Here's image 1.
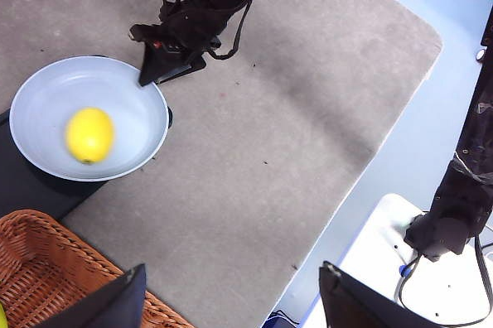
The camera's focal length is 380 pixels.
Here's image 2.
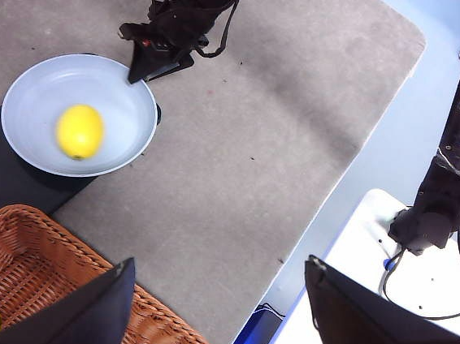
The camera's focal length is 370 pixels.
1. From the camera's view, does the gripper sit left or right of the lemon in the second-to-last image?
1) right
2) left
1
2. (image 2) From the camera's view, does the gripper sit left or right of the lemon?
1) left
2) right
2
